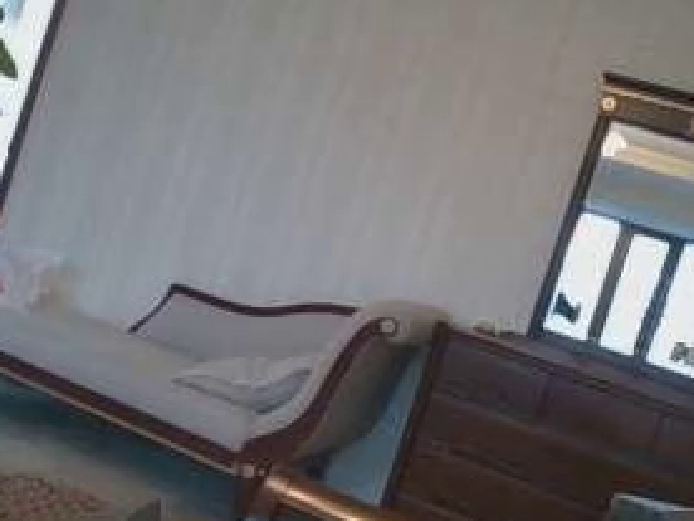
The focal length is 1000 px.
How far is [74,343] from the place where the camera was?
3537 millimetres

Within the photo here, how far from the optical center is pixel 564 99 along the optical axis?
12.356ft

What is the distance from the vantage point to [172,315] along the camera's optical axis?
4080mm

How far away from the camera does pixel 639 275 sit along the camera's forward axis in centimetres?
363.1

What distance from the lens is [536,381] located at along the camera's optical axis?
128.38 inches

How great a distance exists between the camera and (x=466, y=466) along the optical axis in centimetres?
331.0

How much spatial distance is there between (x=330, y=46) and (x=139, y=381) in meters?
1.571

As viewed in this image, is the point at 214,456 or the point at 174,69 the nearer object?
the point at 214,456

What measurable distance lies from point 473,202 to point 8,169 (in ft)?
6.870

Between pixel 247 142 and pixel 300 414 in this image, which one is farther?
pixel 247 142

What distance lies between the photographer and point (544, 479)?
3.227 m

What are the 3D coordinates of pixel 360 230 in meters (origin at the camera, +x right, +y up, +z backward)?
(0.051, 0.116, -3.934)

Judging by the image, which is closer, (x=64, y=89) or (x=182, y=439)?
(x=182, y=439)

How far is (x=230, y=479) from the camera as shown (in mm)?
3856

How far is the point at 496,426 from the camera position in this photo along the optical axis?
129.55 inches

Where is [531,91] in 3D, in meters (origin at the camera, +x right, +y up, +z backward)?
(0.698, 0.637, -3.806)

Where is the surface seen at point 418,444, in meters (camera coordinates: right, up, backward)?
(0.241, -0.625, -3.369)

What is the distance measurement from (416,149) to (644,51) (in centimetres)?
92.0

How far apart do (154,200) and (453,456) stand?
172.9cm

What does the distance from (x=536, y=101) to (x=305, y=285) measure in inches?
44.97

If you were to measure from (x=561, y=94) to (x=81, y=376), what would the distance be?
2.045 m
